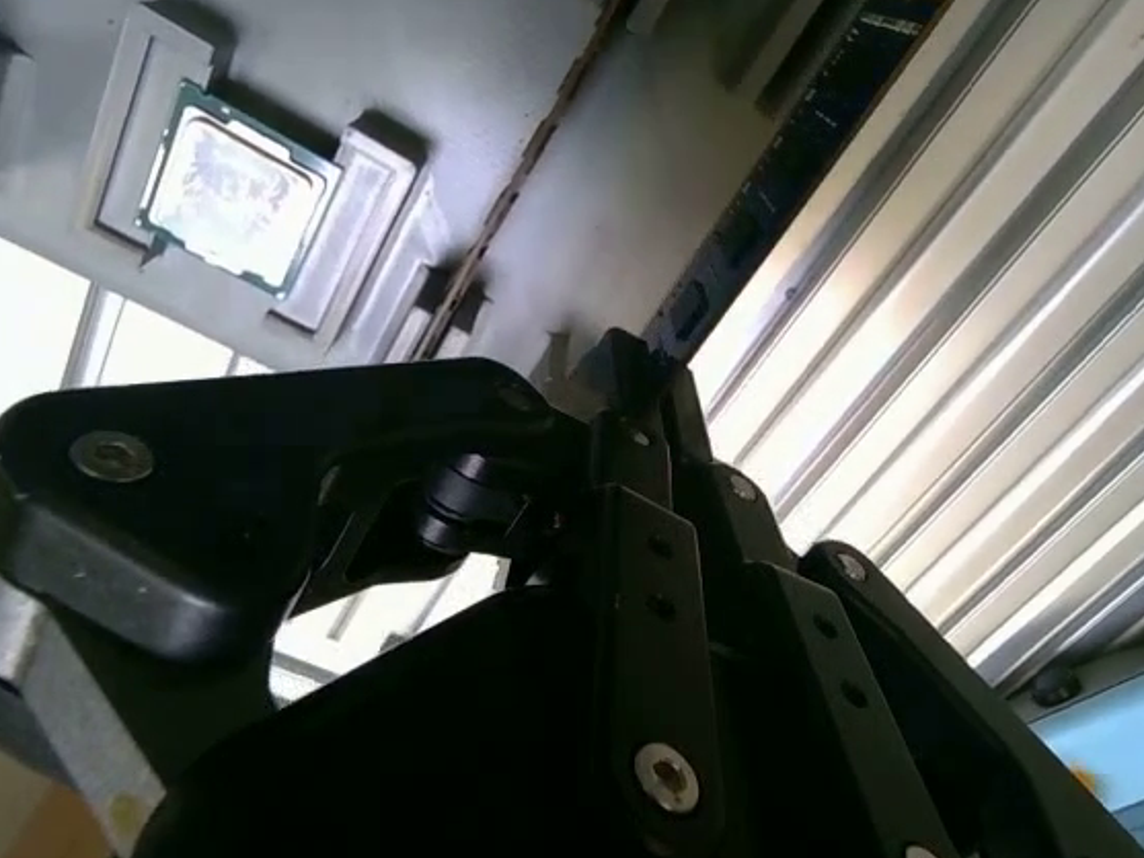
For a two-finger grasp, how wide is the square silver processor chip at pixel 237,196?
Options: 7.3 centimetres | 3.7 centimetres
3.7 centimetres
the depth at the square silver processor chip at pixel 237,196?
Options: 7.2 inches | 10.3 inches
7.2 inches
